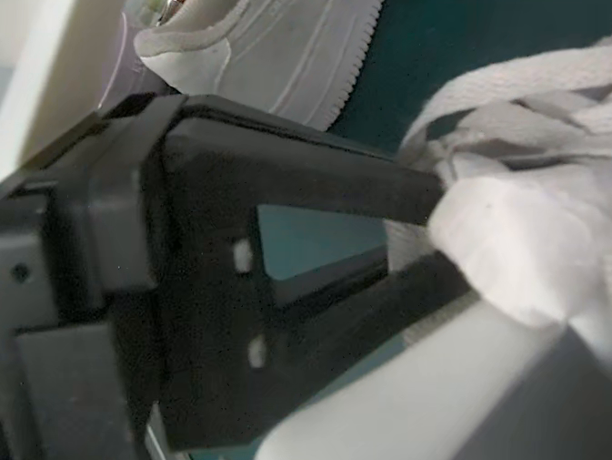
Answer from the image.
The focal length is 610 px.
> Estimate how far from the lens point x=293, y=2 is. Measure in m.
0.306 meters
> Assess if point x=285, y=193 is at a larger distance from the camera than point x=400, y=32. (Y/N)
N
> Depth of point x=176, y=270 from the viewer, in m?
0.119 meters
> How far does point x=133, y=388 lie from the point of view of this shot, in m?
0.108 meters
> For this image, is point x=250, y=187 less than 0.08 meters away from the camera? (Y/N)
N
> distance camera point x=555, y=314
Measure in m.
0.094 meters
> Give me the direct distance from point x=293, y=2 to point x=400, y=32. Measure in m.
0.063 meters
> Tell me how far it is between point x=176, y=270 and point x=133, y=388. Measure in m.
0.022 meters
